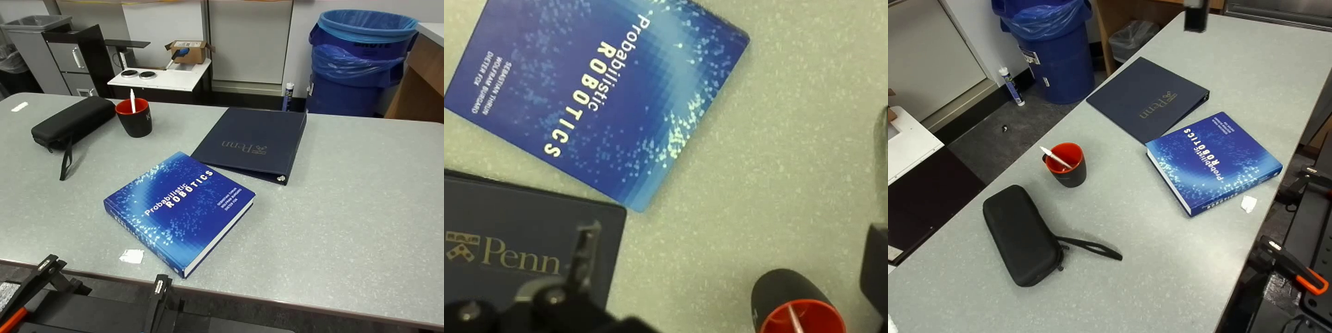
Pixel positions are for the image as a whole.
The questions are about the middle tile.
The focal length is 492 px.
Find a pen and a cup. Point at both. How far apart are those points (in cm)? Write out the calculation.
Pen: at (798, 329), depth: about 53.5 cm
Cup: at (787, 286), depth: about 53.3 cm
Difference in the image plane: about 4.9 cm
Depth difference = 53.5 - 53.3 = 0.2 cm
Total distance = sqrt(difference in the image plane^2 + depth difference^2) = sqrt(4.9^2 + 0.2^2) = 4.9 cm
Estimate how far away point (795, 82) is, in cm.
51.6
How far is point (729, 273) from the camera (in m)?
0.586
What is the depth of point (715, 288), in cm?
59.3
